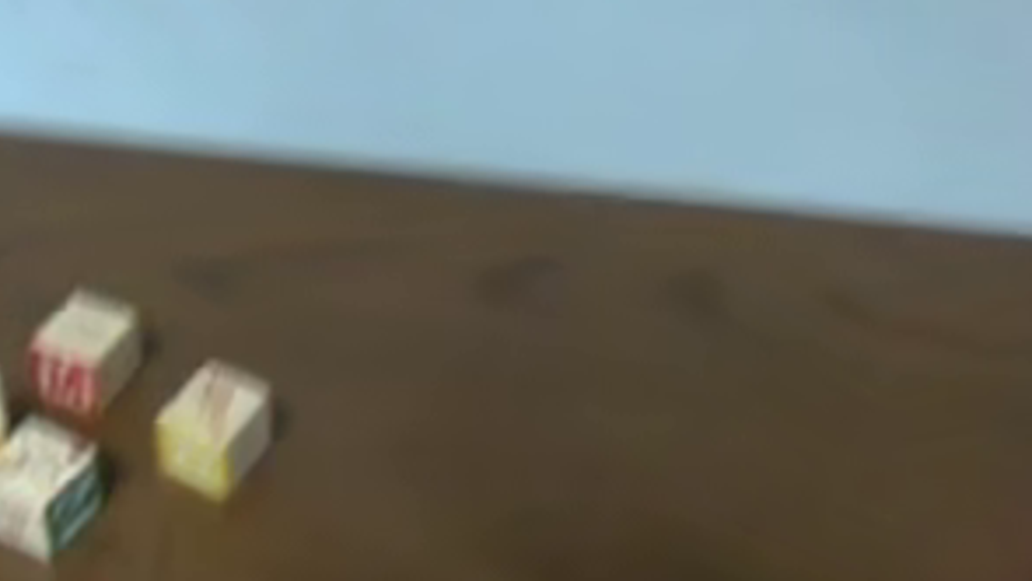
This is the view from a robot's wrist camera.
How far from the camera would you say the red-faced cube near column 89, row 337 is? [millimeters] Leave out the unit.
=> 448
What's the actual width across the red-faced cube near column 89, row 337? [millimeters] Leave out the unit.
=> 49
